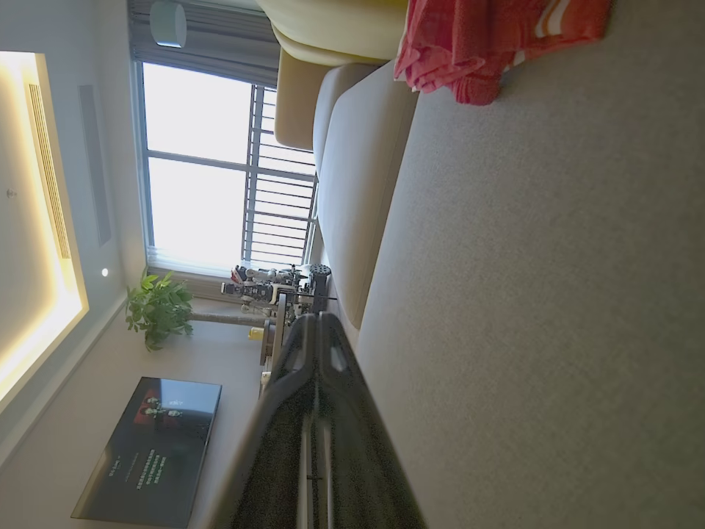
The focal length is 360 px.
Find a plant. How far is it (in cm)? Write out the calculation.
Location: (160, 300)
Edge pixels: (125, 311), (191, 311)
Size in pixels = 191 − 125 = 66 px
True size ≈ 67.9 cm
Depth = focal length × true size / size in pixels = 360 × 67.9 / 66 = 370.4 cm
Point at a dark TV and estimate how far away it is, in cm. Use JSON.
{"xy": [140, 487], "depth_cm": 249.4}
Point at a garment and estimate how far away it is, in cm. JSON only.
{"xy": [470, 37], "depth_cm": 17.5}
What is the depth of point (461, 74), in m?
0.208
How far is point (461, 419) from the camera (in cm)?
23.1
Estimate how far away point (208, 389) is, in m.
3.344
